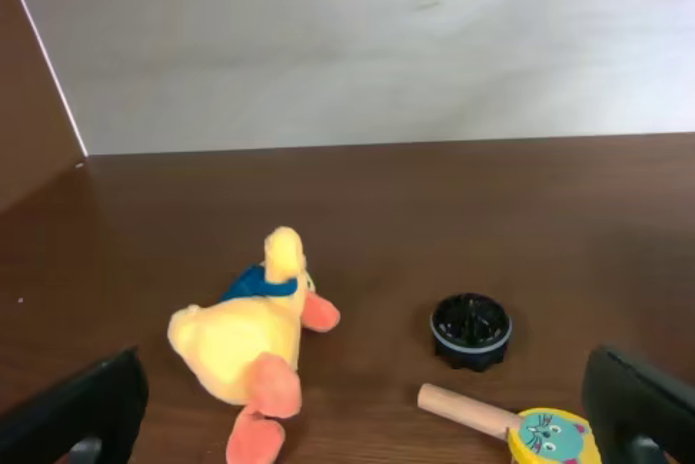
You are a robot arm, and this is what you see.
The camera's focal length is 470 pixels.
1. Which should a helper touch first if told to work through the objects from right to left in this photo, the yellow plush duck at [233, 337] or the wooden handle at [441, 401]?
the wooden handle
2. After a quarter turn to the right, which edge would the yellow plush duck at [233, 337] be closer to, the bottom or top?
top
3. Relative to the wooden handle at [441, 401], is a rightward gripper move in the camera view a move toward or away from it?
toward
